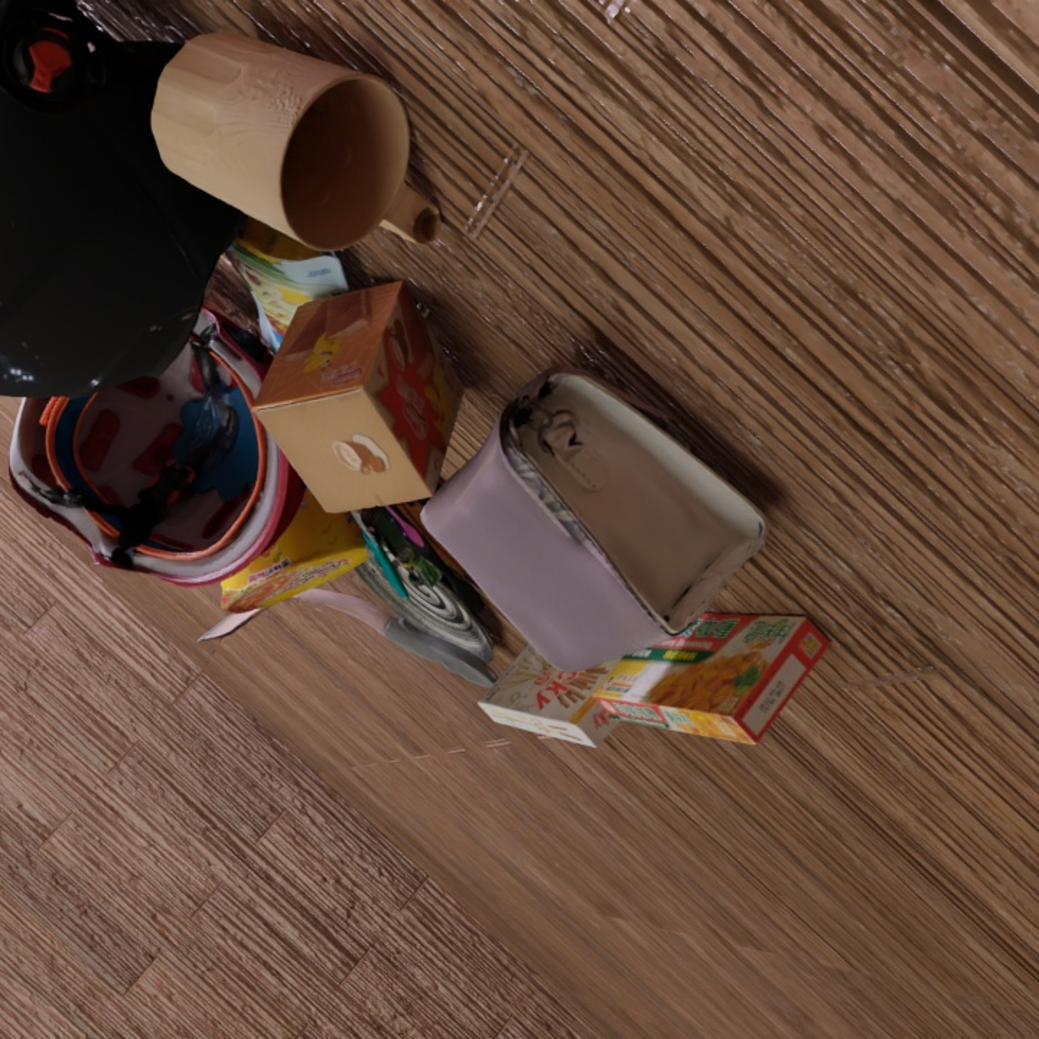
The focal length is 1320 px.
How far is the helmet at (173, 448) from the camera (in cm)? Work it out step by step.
Endpoints: (14, 488), (264, 364)
True size: about 21.1 cm
Size in pixels = sqrt((264 - 14)^2 + (488 - 364)^2) = 279 px
Distance from the camera = focal length * true size / size in pixels = 1320 * 21.1 / 279 = 99.8 cm
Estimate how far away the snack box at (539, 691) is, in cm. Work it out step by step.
Endpoints: (486, 691), (617, 723)
True size: about 10.2 cm
Size in pixels = sqrt((617 - 486)^2 + (723 - 691)^2) = 135 px
Distance from the camera = focal length * true size / size in pixels = 1320 * 10.2 / 135 = 99.7 cm
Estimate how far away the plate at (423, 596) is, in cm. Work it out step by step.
Endpoints: (353, 516), (490, 661)
True size: about 18.0 cm
Size in pixels = sqrt((490 - 353)^2 + (661 - 516)^2) = 199 px
Distance from the camera = focal length * true size / size in pixels = 1320 * 18.0 / 199 = 119.4 cm
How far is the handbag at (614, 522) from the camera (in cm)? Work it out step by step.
Endpoints: (487, 438), (697, 620)
True size: about 15.5 cm
Size in pixels = sqrt((697 - 487)^2 + (620 - 438)^2) = 278 px
Distance from the camera = focal length * true size / size in pixels = 1320 * 15.5 / 278 = 73.6 cm
